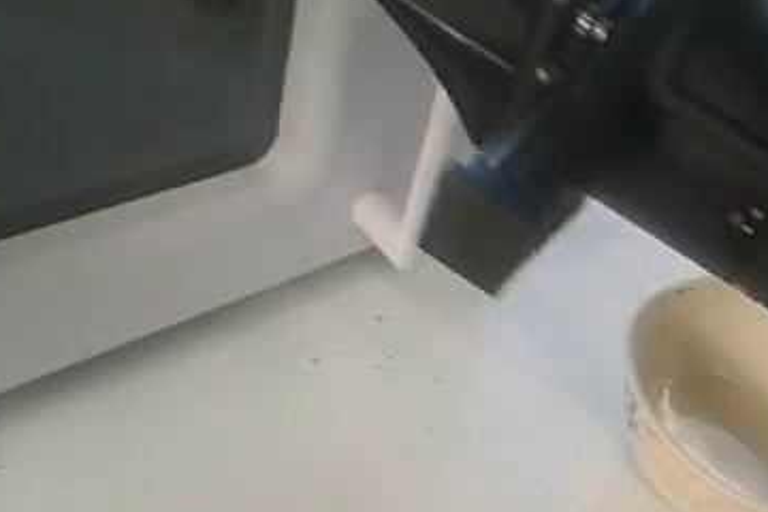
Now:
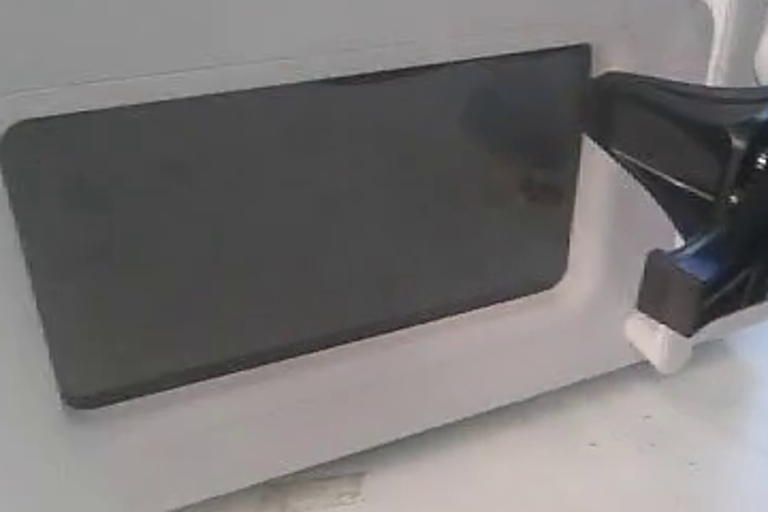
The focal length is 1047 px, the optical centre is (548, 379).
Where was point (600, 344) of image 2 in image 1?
[325, 233]
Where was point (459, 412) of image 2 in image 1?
[135, 331]
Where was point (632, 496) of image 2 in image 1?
[373, 429]
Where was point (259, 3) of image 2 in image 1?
out of view
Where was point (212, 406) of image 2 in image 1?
out of view
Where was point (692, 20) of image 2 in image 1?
out of view
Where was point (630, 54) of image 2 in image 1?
out of view
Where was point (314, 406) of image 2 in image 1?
out of view
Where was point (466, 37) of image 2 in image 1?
out of view
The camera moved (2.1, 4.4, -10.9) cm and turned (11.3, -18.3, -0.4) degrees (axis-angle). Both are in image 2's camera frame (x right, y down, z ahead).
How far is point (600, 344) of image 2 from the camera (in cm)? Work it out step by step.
Same point in image 1: (325, 233)
Lens distortion: small
Corrected for the turn = (325, 233) rotated by (-11.3, 18.3, 0.4) degrees = (665, 443)
Parallax in y = 443 - 344 = 99 px
Pixels from centre = 443 - 379 = 64 px
Depth = (focal length * move down - pixels from centre * move ahead) / parallax = (1047 * 4.4 - 64 * (-10.9)) / 99 = (4606.8 - (-697.6)) / 99 = 5304.4 / 99 = 53.6 cm
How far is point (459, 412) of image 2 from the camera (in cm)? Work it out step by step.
Same point in image 1: (135, 331)
Lens distortion: small
Corrected for the turn = (135, 331) rotated by (-11.3, 18.3, 0.4) degrees = (487, 535)
Parallax in y = 535 - 412 = 123 px
Pixels from centre = 535 - 379 = 156 px
Depth = (focal length * move down - pixels from centre * move ahead) / parallax = (1047 * 4.4 - 156 * (-10.9)) / 123 = (4606.8 - (-1700.4)) / 123 = 6307.2 / 123 = 51.3 cm
